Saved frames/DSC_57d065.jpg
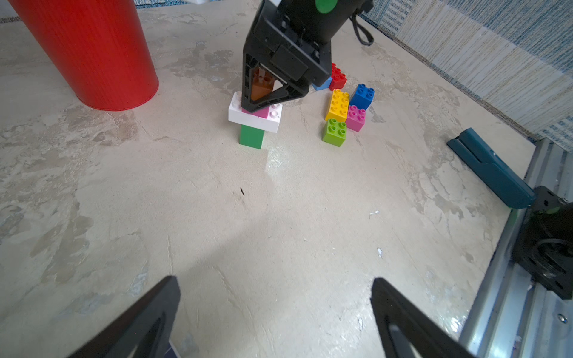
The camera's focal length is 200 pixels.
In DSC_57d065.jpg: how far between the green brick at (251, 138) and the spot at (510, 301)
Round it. about 38 cm
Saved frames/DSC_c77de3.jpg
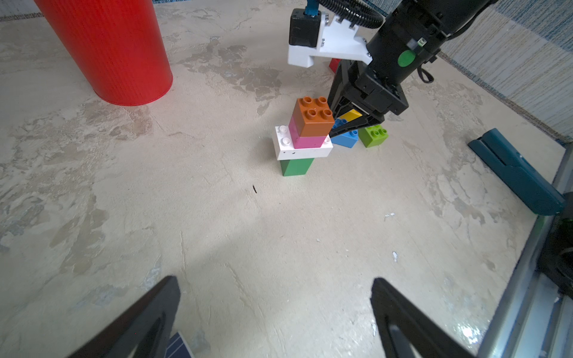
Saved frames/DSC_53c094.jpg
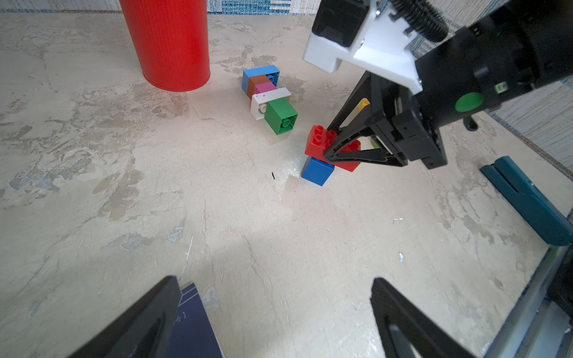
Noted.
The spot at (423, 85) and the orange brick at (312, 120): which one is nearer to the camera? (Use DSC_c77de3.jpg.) the orange brick at (312, 120)
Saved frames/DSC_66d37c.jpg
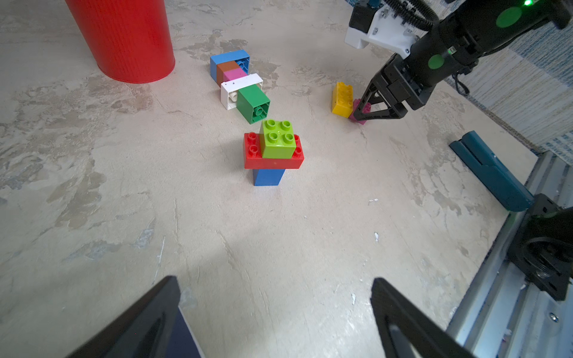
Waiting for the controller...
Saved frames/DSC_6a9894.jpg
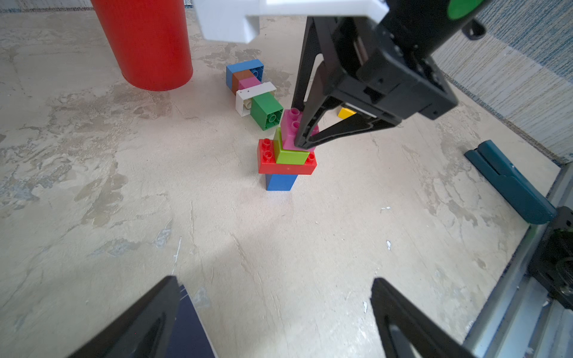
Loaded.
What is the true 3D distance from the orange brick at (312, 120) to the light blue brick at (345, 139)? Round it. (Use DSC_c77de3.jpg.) about 13 cm
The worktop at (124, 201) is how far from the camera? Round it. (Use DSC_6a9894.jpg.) about 22 cm
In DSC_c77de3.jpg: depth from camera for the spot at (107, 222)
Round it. about 21 cm
